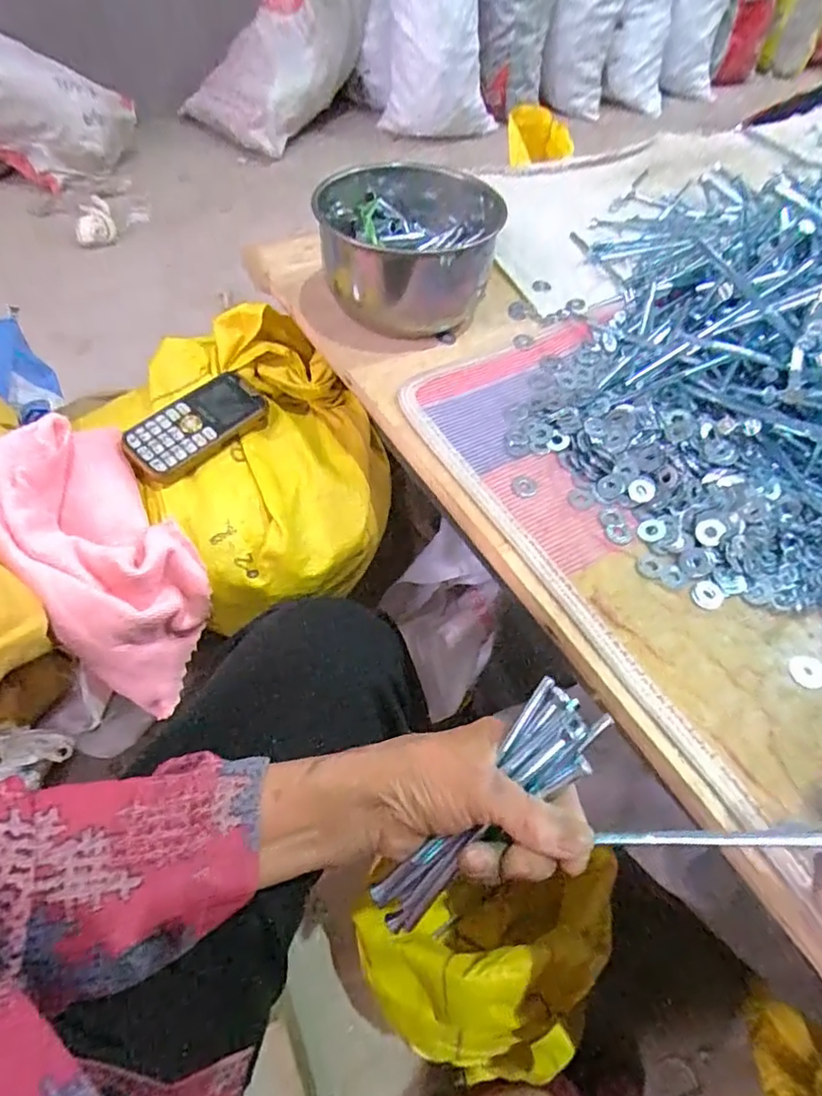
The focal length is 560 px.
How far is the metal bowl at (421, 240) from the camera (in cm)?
54.3
